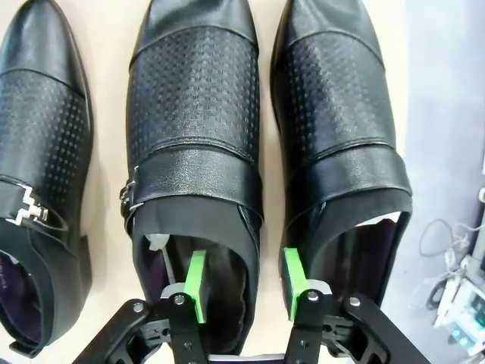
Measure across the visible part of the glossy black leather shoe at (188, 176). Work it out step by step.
Real size ≈ 6.6 cm
Opposite edges: (129, 176), (259, 176)
Size in the image = 259 - 129 = 130 px
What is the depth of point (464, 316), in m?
1.45
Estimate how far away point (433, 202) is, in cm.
129.3
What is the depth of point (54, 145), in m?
0.15
